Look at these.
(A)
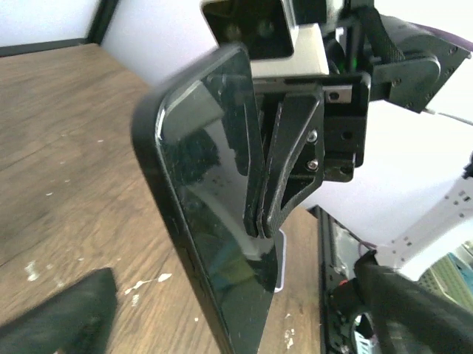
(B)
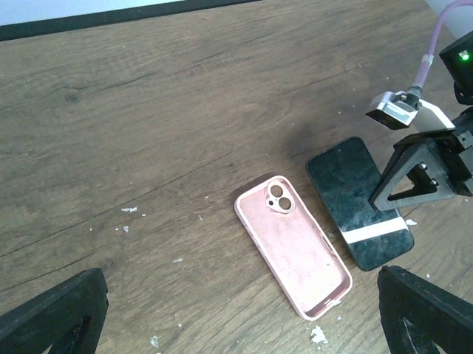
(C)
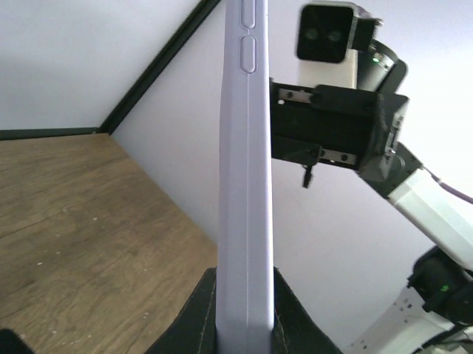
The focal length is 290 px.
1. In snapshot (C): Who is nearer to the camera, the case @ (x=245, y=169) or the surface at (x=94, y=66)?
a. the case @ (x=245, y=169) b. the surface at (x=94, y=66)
a. the case @ (x=245, y=169)
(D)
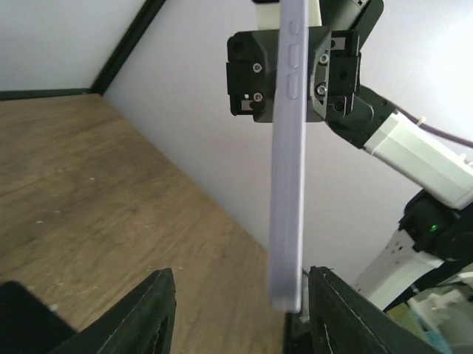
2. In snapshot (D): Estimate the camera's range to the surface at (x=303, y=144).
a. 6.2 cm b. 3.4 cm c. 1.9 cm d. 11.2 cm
d. 11.2 cm
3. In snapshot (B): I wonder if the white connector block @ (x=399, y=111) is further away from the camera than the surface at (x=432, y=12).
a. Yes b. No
b. No
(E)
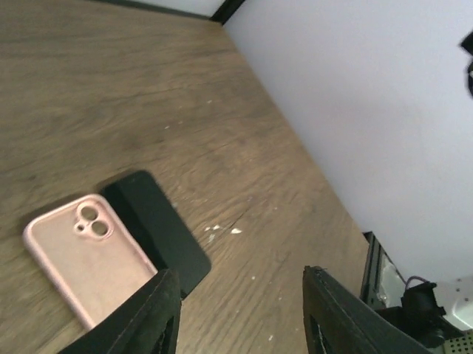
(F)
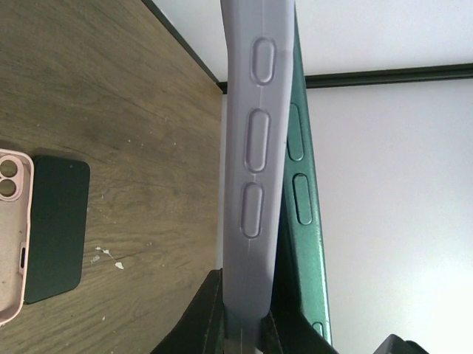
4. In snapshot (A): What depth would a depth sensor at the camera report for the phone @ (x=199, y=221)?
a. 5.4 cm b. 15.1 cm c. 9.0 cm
c. 9.0 cm
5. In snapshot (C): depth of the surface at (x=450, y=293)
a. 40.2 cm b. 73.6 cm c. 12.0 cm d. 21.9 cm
a. 40.2 cm
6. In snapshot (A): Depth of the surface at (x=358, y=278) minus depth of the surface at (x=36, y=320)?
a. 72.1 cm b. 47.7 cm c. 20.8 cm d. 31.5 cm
b. 47.7 cm
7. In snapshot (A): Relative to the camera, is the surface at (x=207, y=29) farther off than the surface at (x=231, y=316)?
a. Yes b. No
a. Yes
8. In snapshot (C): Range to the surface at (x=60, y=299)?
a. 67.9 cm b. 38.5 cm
b. 38.5 cm
